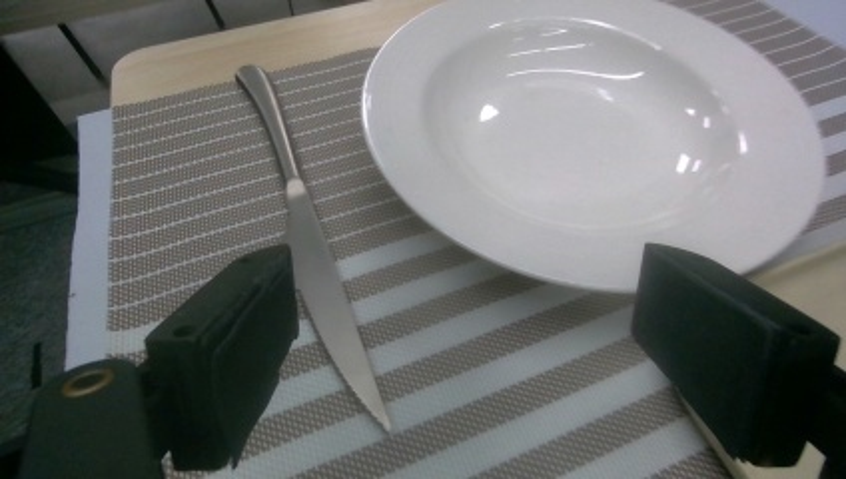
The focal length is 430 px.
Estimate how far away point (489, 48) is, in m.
0.253
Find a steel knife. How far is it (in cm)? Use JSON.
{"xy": [316, 250], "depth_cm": 19.8}
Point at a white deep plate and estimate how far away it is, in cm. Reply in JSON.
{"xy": [589, 130], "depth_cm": 23.4}
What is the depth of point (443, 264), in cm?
19.4
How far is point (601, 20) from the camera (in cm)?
25.7
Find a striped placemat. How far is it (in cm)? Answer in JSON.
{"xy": [479, 370], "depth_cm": 16.5}
